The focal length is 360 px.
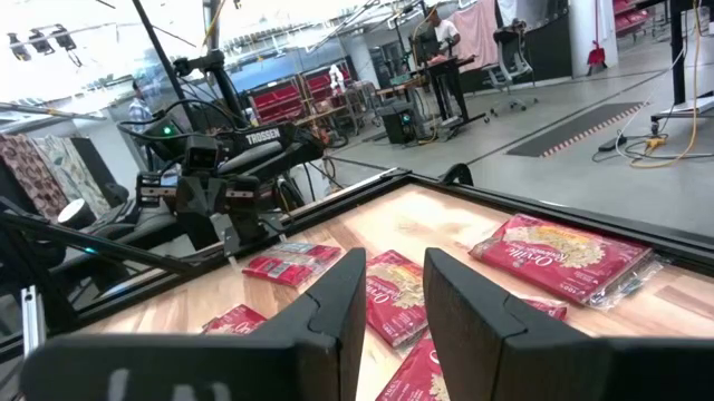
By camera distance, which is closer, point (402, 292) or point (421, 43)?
point (402, 292)

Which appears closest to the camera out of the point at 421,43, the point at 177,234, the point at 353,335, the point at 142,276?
the point at 353,335

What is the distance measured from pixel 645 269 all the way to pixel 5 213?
0.886m

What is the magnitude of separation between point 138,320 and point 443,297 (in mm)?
661

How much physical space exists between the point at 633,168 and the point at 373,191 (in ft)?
7.164

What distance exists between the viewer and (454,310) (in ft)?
0.259

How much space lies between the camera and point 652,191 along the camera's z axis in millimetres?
1920

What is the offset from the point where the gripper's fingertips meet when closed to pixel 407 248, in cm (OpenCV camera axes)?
(6.2, 5.1, 42.3)

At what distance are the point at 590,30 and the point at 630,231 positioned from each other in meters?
5.171

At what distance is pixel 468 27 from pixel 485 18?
207 mm

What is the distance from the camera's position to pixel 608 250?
363 mm

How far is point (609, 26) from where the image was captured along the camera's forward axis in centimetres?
436.7

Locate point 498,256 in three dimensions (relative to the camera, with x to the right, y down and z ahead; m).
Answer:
(0.161, 0.063, 0.415)

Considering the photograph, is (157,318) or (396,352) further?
(157,318)

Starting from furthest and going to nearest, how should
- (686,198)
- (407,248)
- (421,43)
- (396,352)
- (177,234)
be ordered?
(421,43)
(686,198)
(177,234)
(407,248)
(396,352)

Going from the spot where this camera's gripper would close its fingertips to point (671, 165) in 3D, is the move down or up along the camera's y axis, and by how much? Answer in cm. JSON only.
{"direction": "up", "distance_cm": 23.4}

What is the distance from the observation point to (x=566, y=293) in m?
0.328

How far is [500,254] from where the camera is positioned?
0.418 m

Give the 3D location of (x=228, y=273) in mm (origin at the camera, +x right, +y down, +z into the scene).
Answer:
(-239, 131, 659)

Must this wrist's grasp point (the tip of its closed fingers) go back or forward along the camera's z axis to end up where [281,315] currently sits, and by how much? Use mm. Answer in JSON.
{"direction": "back", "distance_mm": 43}

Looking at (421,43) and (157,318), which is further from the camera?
(421,43)

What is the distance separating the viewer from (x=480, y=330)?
0.218 feet

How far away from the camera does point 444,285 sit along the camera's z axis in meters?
0.085

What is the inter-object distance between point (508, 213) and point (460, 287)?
50.0 cm

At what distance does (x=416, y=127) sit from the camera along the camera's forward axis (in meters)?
4.088

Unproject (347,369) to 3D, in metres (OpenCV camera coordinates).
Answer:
(-0.002, 0.033, 0.072)

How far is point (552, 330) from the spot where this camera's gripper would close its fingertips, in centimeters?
5.4
